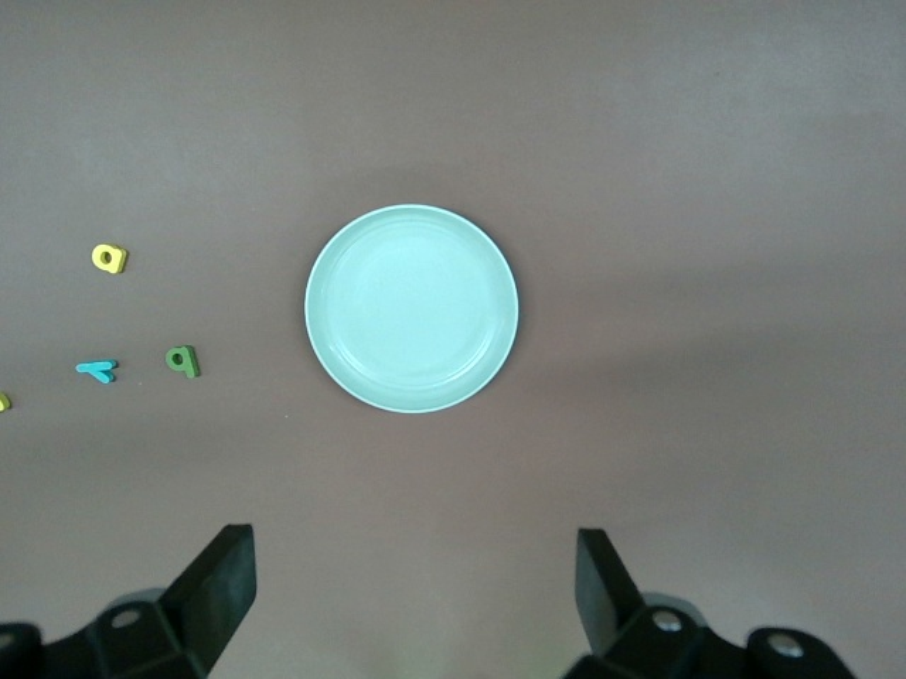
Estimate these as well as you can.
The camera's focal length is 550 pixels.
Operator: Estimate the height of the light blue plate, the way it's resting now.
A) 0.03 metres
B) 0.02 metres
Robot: B)
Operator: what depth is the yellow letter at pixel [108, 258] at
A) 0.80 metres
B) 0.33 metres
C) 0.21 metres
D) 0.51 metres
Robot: D)
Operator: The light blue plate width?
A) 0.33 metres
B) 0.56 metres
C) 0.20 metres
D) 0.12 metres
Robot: C)
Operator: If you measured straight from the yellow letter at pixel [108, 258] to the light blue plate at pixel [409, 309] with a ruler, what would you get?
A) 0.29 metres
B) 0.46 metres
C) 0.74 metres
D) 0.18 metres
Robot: A)
